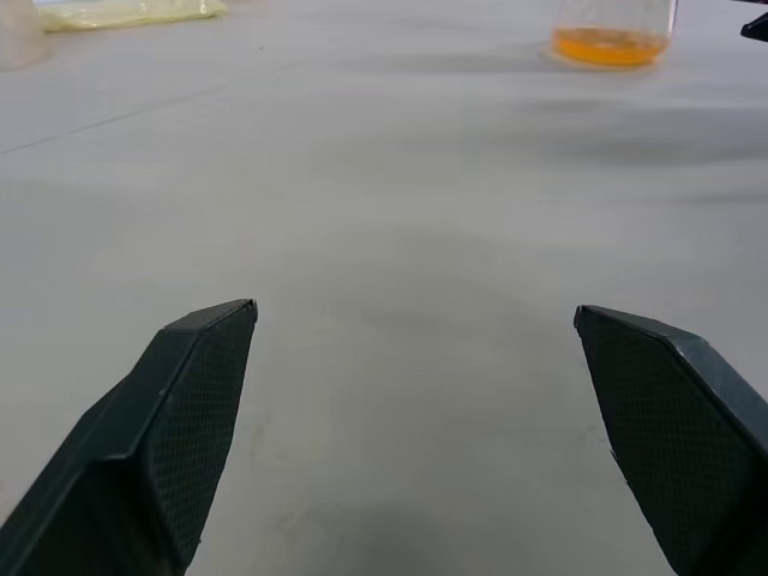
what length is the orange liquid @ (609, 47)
Approximately 8.7 cm.
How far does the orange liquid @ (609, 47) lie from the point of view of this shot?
Approximately 37.4 cm.
